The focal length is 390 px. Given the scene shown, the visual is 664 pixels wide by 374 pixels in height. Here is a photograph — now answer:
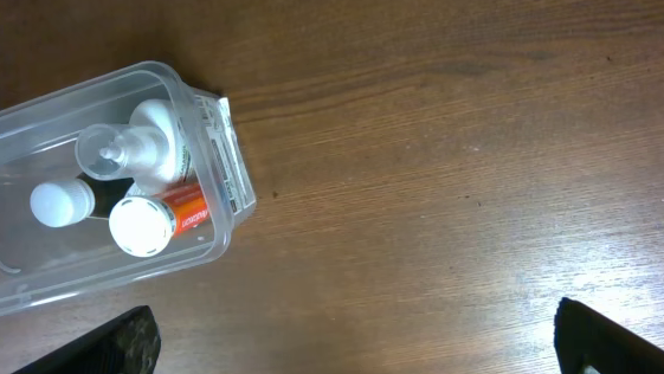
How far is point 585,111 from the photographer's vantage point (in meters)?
0.298

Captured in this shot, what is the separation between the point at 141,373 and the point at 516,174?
0.306 m

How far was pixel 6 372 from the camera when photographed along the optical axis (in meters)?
0.417

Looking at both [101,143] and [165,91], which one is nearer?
[101,143]

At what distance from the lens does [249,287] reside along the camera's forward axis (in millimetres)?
362

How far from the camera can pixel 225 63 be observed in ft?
1.090

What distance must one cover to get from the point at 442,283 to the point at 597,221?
0.449 ft

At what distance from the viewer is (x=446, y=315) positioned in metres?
0.340

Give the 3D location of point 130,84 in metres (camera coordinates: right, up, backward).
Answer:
(-0.129, 0.066, -0.248)

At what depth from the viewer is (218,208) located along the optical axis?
256 millimetres

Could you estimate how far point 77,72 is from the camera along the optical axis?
0.352m

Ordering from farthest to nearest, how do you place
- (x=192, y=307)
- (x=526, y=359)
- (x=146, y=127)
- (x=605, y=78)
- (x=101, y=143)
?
1. (x=192, y=307)
2. (x=526, y=359)
3. (x=605, y=78)
4. (x=146, y=127)
5. (x=101, y=143)

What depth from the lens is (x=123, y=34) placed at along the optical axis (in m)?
0.341

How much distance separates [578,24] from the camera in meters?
0.290

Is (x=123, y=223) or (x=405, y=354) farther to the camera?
(x=405, y=354)

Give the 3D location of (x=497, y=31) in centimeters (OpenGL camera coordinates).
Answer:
(13.1, 12.3, -29.9)

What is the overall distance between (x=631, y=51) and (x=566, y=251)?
0.165m

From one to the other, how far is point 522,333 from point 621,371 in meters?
0.307

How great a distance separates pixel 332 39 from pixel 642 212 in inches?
11.43

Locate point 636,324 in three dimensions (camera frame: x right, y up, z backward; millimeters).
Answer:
(260, -118, -319)

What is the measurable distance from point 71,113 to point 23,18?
0.517ft

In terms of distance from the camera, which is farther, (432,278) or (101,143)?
(432,278)

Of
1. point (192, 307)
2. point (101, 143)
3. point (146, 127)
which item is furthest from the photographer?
point (192, 307)
